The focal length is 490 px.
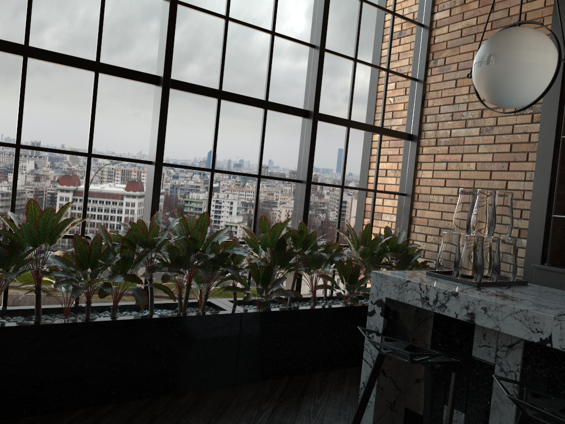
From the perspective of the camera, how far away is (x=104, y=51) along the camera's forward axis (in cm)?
301

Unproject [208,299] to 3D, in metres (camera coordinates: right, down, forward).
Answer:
(-0.50, 0.59, 3.30)

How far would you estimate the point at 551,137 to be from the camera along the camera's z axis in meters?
3.53

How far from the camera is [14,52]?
2724mm

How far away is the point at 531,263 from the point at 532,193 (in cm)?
52

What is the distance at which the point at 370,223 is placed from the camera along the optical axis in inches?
173

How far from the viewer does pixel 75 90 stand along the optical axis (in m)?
2.93

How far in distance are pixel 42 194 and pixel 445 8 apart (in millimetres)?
3677

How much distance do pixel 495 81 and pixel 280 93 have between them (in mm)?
1977

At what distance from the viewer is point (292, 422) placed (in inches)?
103

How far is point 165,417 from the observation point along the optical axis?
2.53 meters

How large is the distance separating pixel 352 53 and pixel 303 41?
0.52m

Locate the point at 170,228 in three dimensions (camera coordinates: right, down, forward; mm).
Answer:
(-676, 102, 2959)

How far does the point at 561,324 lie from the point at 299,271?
2.34 metres

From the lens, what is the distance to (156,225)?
269cm

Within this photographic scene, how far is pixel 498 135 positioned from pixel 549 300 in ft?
7.56

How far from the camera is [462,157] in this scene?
4160 millimetres

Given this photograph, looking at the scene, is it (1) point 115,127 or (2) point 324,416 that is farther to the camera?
(1) point 115,127

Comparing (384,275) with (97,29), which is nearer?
(384,275)

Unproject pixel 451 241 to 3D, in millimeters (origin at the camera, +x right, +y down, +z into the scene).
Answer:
(765, 134, 2222)

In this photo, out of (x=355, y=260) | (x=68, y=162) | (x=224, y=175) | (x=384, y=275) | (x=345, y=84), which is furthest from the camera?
(x=345, y=84)

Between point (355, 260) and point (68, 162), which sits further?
point (355, 260)

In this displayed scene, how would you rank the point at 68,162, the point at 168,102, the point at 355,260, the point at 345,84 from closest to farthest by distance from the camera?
the point at 68,162
the point at 168,102
the point at 355,260
the point at 345,84
